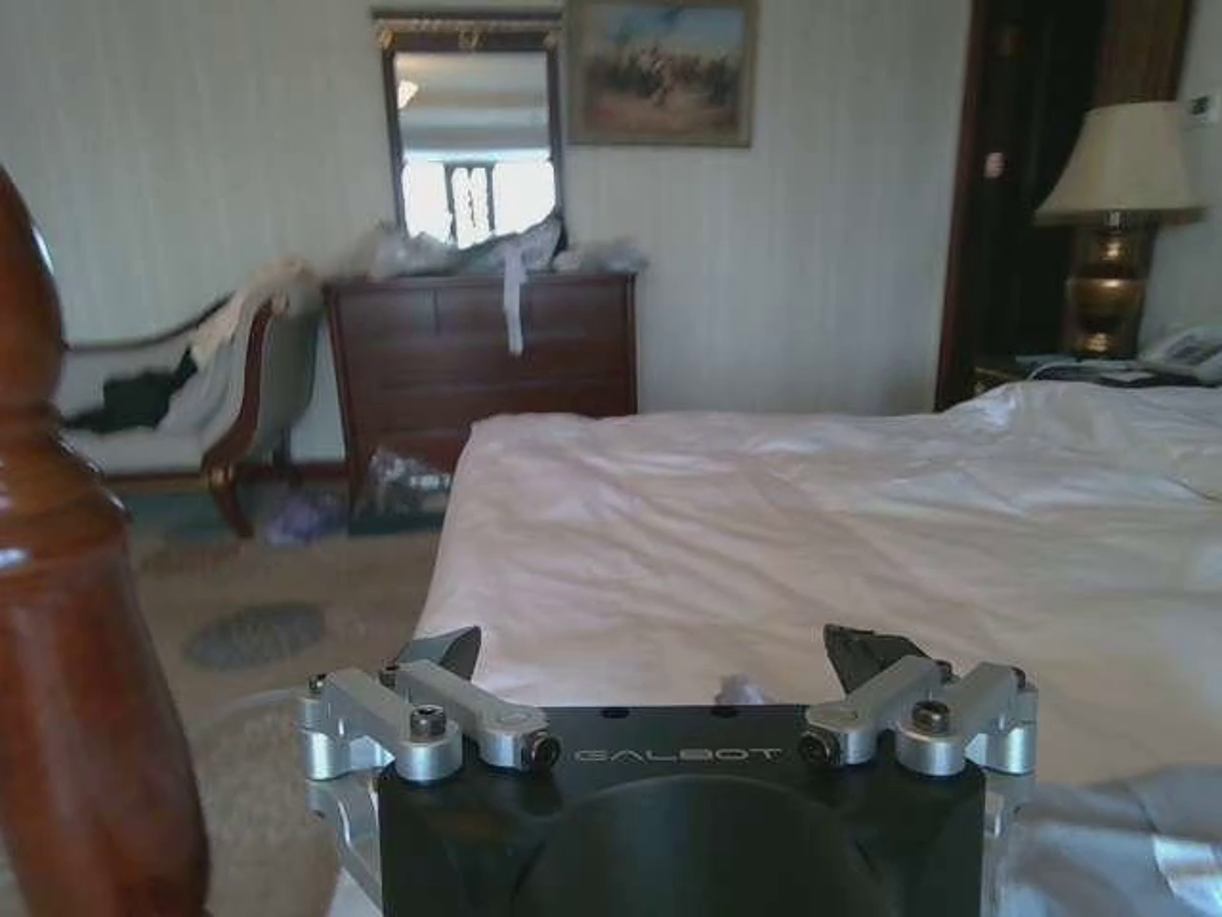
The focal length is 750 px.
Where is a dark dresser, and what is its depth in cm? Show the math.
Pixel: (426, 367)
Opposite edges: (341, 390), (635, 353)
Apparent size = √((635 - 341)² + (390 - 353)²) = 296 px
True size ≈ 115.0 cm
Distance from the camera = focal length · true size / apparent size = 750 · 115.0 / 296 = 291.4 cm
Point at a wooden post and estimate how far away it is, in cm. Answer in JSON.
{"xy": [100, 803], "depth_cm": 42.3}
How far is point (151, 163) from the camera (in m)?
3.04
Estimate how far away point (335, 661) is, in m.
1.88
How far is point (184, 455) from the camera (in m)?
2.61
